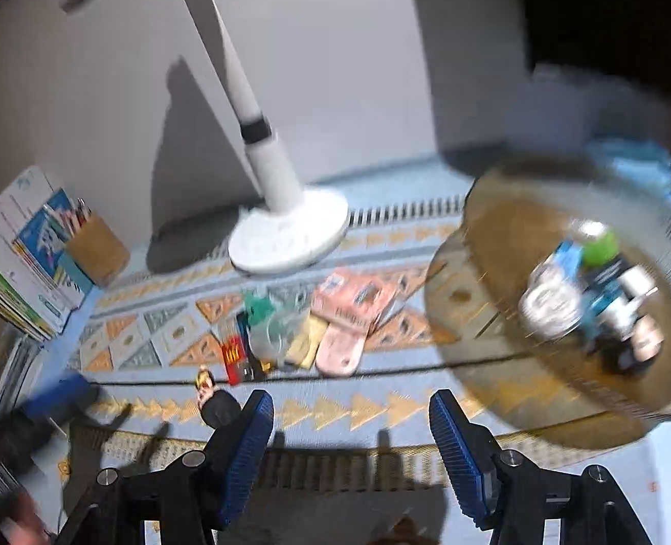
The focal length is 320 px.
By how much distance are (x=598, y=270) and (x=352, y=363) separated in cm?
23.6

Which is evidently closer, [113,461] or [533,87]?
[113,461]

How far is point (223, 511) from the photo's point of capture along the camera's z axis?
0.055 metres

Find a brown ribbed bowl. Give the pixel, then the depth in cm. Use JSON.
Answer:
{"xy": [500, 233], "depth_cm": 24.4}

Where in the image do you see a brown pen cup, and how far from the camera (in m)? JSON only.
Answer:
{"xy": [94, 249], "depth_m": 0.450}

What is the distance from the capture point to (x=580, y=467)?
0.412 ft

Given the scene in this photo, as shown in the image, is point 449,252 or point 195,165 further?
point 195,165

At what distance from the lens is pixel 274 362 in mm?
247

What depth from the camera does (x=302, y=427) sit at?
0.210 m

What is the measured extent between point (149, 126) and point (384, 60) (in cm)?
34.4

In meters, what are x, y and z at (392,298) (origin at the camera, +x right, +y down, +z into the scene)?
(0.046, 0.021, 0.252)

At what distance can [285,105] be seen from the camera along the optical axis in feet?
1.209

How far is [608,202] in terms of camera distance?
23.7cm

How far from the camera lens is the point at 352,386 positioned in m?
0.223

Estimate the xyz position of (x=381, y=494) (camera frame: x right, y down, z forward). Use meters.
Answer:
(0.028, 0.138, 0.160)

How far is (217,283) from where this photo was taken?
367mm

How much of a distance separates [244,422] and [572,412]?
20.7 cm

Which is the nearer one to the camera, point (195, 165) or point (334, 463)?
point (334, 463)

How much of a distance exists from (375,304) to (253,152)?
0.752 ft

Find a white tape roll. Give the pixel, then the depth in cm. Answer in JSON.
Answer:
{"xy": [548, 302], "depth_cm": 18.2}
